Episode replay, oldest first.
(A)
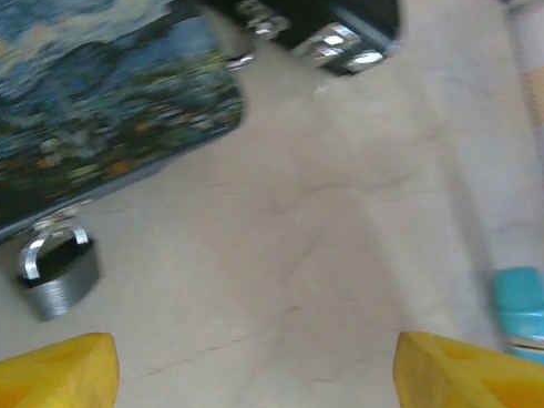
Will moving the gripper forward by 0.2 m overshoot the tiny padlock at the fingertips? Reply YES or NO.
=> YES.
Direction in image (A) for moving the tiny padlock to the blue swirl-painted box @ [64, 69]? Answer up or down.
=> Up.
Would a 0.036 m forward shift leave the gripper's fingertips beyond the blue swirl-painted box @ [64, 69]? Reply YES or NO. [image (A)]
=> NO.
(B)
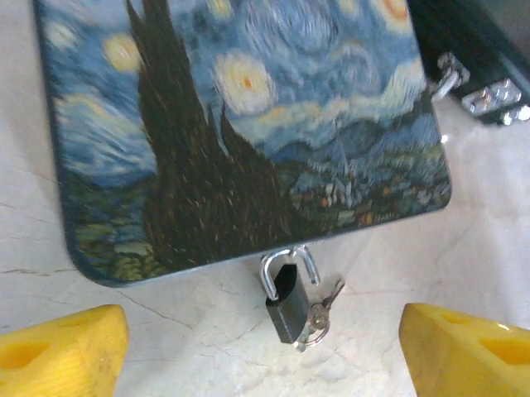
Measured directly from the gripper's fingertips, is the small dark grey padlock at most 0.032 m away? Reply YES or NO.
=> NO.
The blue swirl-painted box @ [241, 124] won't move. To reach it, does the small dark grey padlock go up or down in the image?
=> Up.
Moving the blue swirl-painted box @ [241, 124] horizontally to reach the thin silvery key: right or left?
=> Right.
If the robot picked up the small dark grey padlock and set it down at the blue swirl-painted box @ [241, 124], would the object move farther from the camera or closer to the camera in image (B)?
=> Closer.
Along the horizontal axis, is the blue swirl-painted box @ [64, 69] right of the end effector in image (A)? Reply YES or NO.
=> NO.
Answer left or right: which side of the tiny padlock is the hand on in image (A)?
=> Right.
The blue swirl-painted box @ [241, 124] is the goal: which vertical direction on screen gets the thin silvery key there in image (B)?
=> Up.
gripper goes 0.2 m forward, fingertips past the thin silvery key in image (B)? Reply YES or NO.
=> YES.
